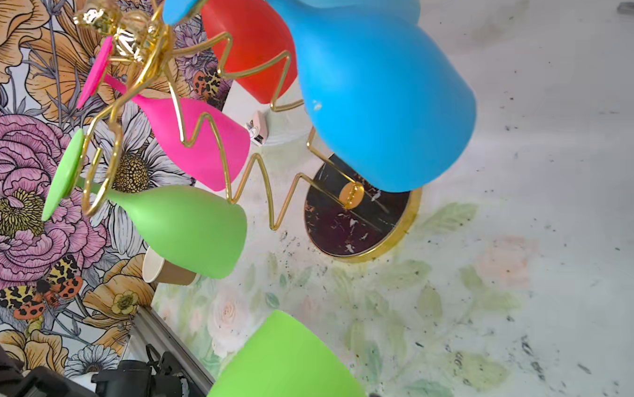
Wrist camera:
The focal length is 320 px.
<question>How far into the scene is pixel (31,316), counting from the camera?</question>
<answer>~559 millimetres</answer>
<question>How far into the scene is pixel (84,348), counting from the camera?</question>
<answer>~635 millimetres</answer>
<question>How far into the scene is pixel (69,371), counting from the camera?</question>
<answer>~615 millimetres</answer>
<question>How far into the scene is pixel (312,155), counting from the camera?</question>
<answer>~520 millimetres</answer>
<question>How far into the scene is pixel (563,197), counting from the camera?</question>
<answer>~305 millimetres</answer>
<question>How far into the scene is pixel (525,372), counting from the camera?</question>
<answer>~270 millimetres</answer>
